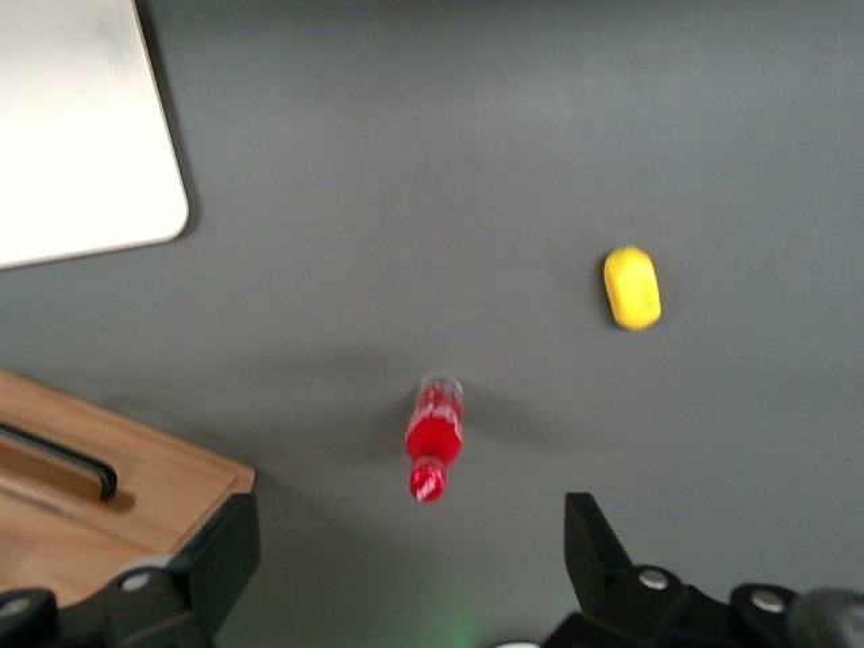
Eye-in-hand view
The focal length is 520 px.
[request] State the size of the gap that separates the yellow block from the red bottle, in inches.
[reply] About 7 in.
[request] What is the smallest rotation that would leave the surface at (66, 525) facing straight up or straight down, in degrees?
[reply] About 85°.
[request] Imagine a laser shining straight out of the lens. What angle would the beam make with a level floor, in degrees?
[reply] About 75°.
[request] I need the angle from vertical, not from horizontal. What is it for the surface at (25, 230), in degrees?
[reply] About 89°.
